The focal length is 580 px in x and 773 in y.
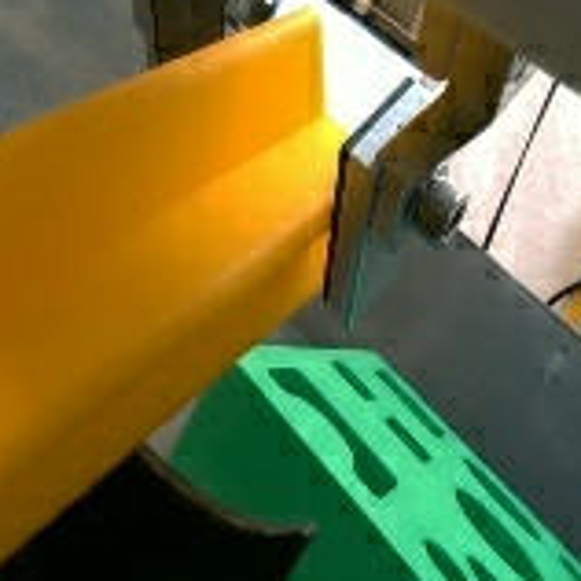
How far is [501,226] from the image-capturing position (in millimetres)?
630

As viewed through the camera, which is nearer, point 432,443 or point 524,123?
point 432,443

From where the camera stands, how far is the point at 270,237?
11.5 cm

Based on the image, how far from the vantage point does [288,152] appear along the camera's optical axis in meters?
0.13

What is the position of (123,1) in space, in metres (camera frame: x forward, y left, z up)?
(0.514, 0.153, 0.198)

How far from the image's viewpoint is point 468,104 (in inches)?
4.12

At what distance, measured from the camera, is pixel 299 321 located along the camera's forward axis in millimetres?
560

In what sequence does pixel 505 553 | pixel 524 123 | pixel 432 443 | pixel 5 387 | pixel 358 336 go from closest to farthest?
pixel 5 387 → pixel 505 553 → pixel 432 443 → pixel 358 336 → pixel 524 123

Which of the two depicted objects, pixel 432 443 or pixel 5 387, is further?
pixel 432 443

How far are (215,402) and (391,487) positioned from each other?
8.6 centimetres

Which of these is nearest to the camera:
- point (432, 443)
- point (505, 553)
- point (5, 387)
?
point (5, 387)

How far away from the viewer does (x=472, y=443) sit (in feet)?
1.66

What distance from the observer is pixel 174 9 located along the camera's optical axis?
5.23 inches

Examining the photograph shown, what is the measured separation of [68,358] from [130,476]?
39 millimetres

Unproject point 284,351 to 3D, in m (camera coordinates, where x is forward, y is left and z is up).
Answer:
(0.284, 0.003, -0.023)

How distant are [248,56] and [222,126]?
0.042ft

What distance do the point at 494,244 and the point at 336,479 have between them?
470 millimetres

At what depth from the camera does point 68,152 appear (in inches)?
3.62

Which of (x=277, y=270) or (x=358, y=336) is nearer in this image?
(x=277, y=270)

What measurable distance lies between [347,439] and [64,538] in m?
0.17

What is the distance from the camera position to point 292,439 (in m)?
0.22

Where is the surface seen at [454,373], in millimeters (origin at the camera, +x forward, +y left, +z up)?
(518, -143, -55)

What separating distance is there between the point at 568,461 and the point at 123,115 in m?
0.48
